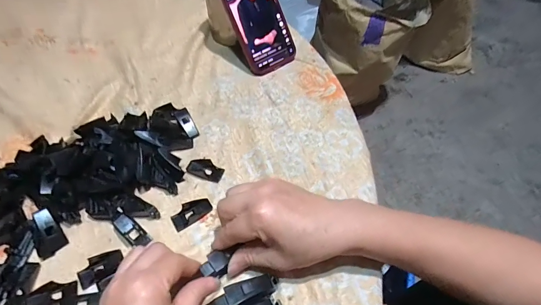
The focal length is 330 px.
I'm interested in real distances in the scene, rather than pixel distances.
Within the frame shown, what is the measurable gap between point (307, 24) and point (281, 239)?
132.4 centimetres

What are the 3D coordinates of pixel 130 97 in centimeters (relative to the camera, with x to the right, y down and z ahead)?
(-18.6, -7.3, 43.8)

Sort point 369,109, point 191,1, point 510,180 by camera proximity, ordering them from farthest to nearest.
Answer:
point 369,109 → point 510,180 → point 191,1

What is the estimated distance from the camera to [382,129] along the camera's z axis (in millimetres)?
1284

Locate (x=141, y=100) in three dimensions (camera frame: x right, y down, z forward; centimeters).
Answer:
(-17.4, -7.0, 44.7)

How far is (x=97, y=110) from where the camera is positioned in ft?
1.444

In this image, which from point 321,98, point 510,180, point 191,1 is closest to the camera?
point 321,98

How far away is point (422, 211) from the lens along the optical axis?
1154 millimetres

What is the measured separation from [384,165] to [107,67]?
3.251ft

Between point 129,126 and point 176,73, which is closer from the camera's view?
point 129,126

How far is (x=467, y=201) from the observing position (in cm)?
116.9

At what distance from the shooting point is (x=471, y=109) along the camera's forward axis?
4.242 ft

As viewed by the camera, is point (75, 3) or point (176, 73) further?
point (75, 3)

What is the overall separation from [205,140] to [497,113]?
1.319m

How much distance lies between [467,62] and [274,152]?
1.307 meters

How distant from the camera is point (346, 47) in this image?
1.028 metres

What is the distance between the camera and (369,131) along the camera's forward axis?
1302mm

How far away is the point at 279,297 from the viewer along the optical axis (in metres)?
0.290

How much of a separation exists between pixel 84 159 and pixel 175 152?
0.094 meters

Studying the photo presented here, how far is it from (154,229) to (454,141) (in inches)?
47.69

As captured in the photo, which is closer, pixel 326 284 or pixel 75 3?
pixel 326 284

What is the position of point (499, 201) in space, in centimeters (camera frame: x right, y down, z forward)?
(79.7, 16.9, 114.5)

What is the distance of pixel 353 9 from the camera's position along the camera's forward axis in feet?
2.978
